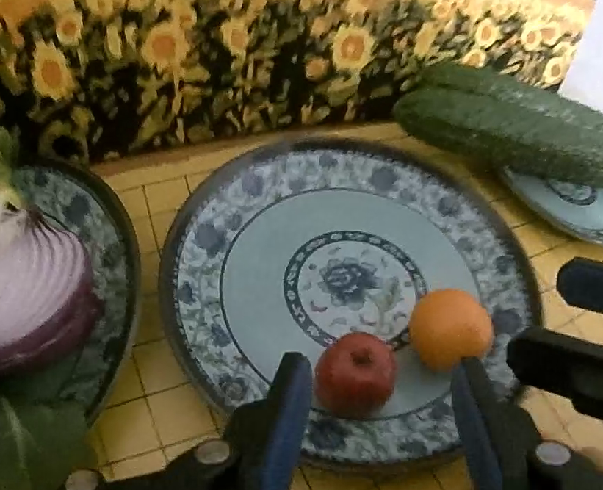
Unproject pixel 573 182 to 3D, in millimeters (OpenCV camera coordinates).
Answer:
(195, -47, 280)

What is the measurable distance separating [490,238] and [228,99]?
0.168 m

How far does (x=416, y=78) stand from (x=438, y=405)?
214 millimetres

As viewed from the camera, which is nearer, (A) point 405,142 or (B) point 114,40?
(B) point 114,40

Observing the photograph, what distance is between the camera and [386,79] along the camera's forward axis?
280 mm

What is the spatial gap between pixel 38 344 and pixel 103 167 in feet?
0.480

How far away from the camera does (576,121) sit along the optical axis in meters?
0.255

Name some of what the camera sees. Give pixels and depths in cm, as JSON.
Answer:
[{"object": "small red apple", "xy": [355, 373], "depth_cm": 15.3}, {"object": "large blue-and-white patterned ceramic plate", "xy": [250, 221], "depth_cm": 22.1}]

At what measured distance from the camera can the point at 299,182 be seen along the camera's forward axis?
239mm

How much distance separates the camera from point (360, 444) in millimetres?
155

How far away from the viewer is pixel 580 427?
17.5 centimetres

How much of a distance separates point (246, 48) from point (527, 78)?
9.29 inches

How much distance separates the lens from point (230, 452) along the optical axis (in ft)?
0.261

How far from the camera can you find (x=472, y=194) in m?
0.236

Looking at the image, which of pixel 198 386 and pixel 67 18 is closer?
pixel 198 386

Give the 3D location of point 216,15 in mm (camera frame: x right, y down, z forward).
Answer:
(-48, -118, 211)

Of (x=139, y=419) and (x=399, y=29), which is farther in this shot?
(x=399, y=29)

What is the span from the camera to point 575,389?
95 millimetres
